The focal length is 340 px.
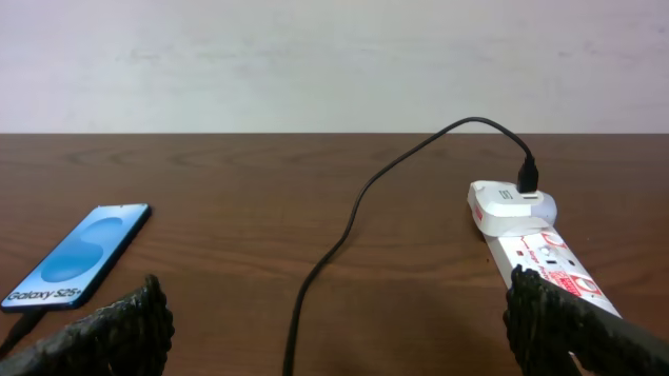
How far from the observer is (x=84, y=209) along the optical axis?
445 mm

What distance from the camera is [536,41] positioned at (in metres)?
0.519

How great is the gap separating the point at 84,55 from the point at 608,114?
89.8cm

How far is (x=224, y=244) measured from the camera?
37.1cm

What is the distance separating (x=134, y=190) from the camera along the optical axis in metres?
0.481

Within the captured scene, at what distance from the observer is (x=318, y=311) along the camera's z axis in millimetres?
292

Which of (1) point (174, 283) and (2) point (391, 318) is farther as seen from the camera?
(1) point (174, 283)

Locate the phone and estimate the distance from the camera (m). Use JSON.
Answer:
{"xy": [76, 257], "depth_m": 0.348}

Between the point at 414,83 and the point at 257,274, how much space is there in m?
0.406

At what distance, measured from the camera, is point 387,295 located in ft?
0.997

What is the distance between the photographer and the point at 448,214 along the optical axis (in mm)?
400

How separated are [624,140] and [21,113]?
1087 mm

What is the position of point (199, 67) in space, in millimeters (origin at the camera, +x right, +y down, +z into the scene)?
(-232, -206, 582)

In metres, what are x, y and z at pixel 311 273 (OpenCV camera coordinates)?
(-0.022, 0.082, 0.329)

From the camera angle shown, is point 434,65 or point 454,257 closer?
point 454,257

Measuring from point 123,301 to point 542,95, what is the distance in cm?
64.3

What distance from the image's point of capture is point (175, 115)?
0.632 m

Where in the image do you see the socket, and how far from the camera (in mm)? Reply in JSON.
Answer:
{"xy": [550, 263], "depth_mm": 289}

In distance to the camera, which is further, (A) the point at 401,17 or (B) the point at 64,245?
(A) the point at 401,17
